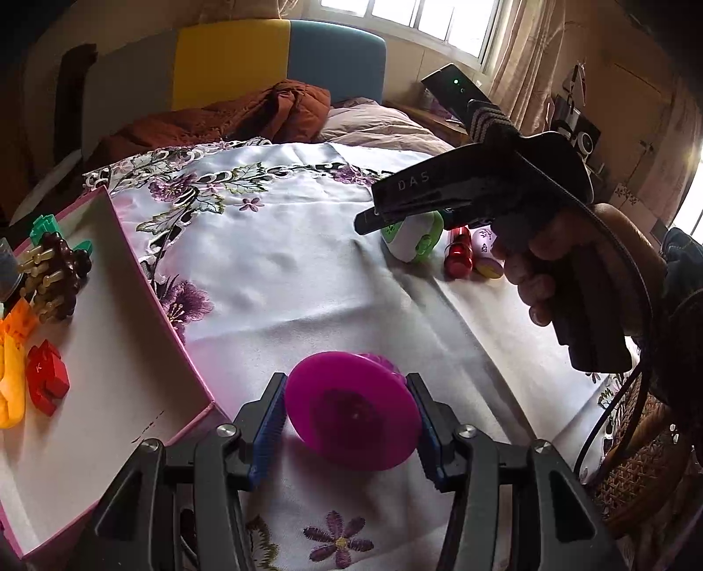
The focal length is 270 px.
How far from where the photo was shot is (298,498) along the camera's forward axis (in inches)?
3.71

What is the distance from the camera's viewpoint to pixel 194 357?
127 millimetres

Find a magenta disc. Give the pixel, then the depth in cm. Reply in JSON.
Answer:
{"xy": [351, 410], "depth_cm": 9.1}

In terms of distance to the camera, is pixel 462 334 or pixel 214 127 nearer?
pixel 462 334

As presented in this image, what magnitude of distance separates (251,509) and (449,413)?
9.1 centimetres

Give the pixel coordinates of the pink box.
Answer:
(193, 364)

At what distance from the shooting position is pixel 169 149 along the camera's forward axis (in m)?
0.284

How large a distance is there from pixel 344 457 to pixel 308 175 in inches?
11.84

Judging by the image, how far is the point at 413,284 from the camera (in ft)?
0.666

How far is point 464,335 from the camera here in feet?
0.579

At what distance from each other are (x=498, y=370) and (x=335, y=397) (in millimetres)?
128

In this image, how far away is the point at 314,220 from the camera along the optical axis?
235 millimetres

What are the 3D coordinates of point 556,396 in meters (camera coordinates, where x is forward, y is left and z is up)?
(0.152, -0.162, -0.068)

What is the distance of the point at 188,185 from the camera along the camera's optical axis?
9.83 inches

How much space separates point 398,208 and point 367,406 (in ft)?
0.377

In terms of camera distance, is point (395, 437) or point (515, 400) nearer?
point (395, 437)

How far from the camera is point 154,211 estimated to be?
0.706ft

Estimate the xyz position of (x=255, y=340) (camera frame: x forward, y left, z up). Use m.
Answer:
(0.143, 0.050, -0.018)

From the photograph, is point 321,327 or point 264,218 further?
point 264,218
